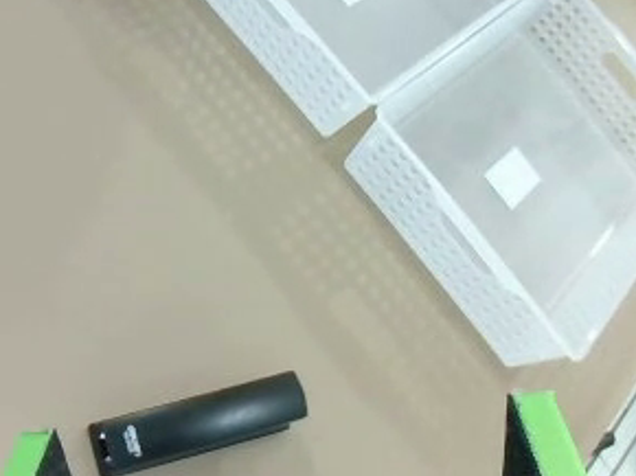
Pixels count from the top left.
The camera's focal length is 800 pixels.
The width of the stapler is 3.1 cm.
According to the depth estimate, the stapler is 41.6 cm from the camera.
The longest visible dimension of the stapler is 12.0 cm.
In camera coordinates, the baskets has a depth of 54.8 cm.
